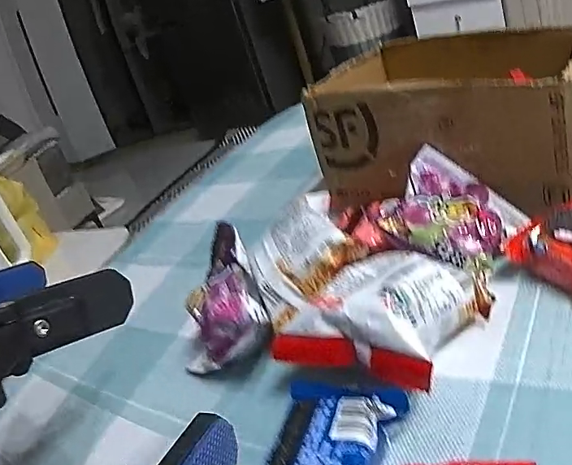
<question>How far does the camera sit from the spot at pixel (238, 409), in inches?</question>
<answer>roughly 11 in</answer>
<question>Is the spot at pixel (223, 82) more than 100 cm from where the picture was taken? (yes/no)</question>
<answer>yes</answer>
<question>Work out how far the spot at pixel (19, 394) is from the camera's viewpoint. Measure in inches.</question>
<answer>roughly 15 in</answer>
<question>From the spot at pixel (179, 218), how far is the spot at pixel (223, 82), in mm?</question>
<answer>roughly 1898 mm</answer>
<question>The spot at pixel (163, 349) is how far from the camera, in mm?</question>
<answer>roughly 355 mm</answer>
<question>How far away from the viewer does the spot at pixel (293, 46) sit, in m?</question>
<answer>roughly 2.21 m</answer>
